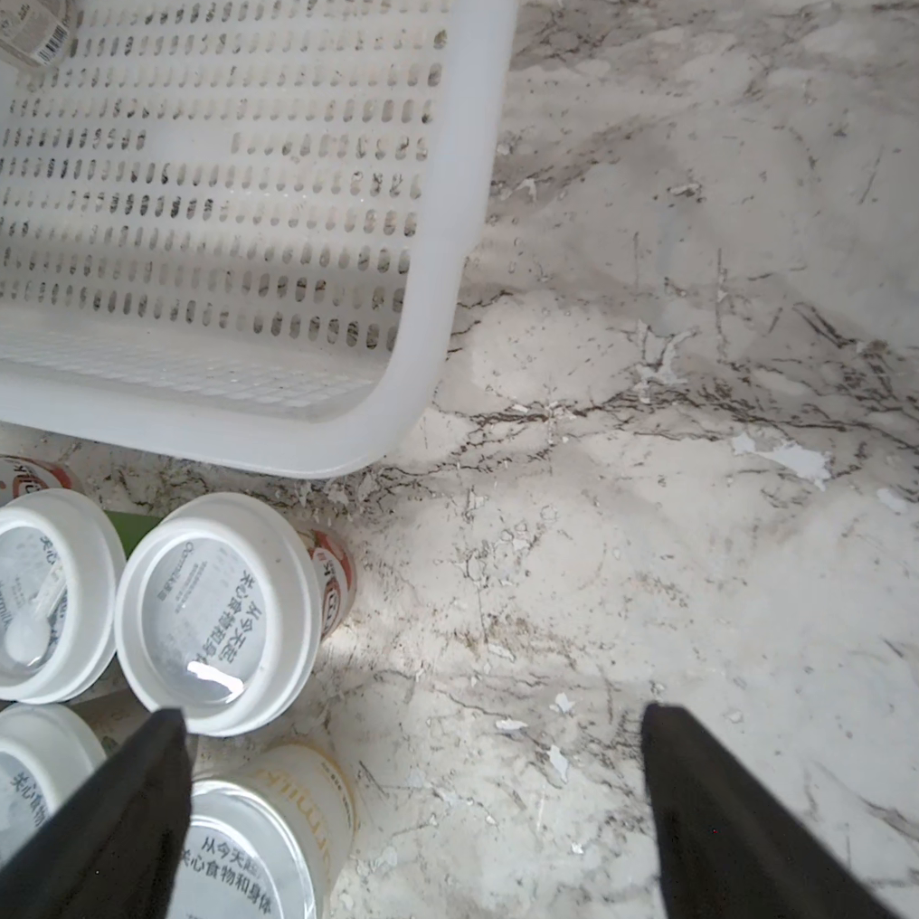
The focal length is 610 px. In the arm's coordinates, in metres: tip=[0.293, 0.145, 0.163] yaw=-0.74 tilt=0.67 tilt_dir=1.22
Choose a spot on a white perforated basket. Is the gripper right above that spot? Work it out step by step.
White perforated basket: pixel (146, 247)
Where the gripper would land: (515, 602)
Gap right in the picture ≈ -0.179 m
Gap up in the picture ≈ 0.153 m
Picture right, in the arm's axes = (cos(yaw), sin(yaw)) = (cos(-0.74), sin(-0.74)) = (0.738, -0.674)
Picture up, in the arm's axes = (-sin(yaw), cos(yaw)) = (0.674, 0.738)
Move = gap right × picture right + gap up × picture up = -0.179 × (0.738, -0.674) + 0.153 × (0.674, 0.738) = (-0.029, 0.234) m
Target = tip + move = (0.293, 0.145) + (-0.029, 0.234) = (0.264, 0.379) m
Distance to move = √((-0.029)² + 0.234²) = 0.236 m
Lined up (within 0.02 m)? 0.236 ≥ 0.02, so no
